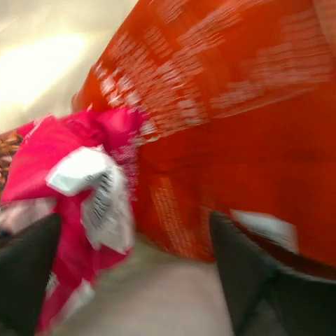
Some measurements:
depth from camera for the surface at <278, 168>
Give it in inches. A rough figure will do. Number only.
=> 5
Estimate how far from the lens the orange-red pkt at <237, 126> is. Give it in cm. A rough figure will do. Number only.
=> 13
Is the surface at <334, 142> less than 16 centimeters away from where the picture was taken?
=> yes
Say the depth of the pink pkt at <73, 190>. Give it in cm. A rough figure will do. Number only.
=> 12
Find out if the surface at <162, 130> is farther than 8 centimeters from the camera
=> yes
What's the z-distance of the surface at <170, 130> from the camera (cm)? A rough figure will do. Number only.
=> 16
